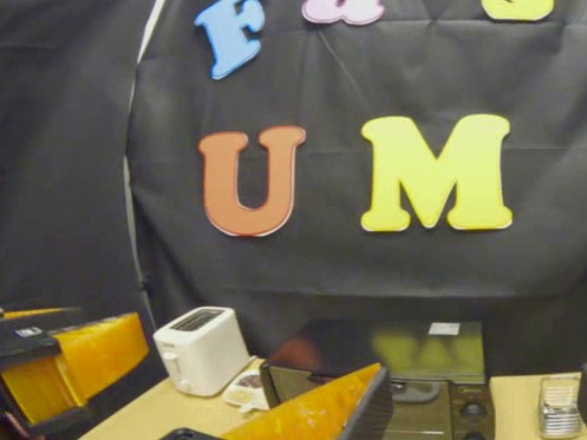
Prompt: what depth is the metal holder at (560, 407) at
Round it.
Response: 16 in

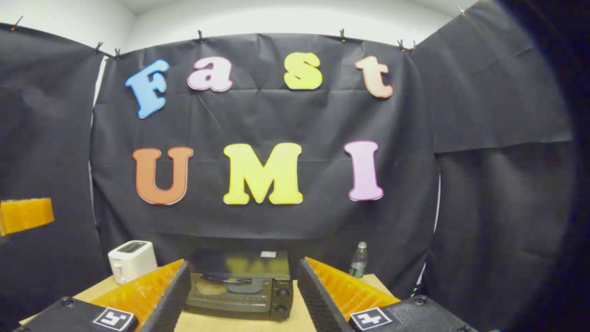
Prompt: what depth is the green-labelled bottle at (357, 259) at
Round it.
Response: 29 in

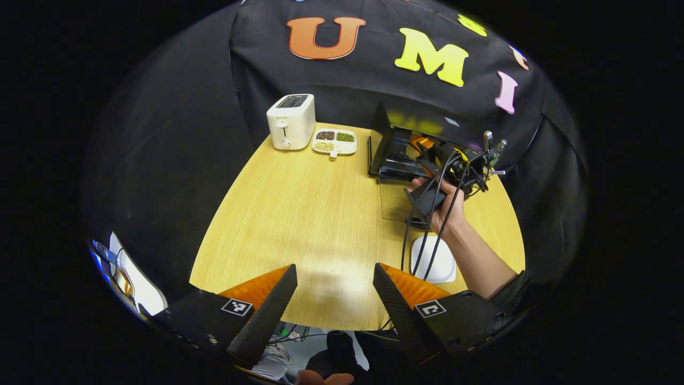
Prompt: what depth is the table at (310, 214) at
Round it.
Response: 15 in

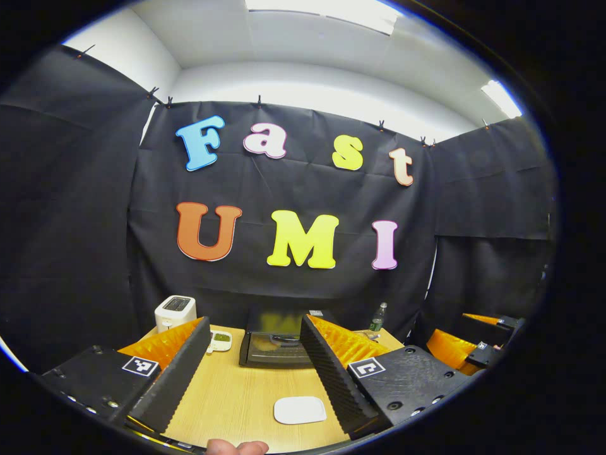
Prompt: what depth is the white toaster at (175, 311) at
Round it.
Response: 21 in

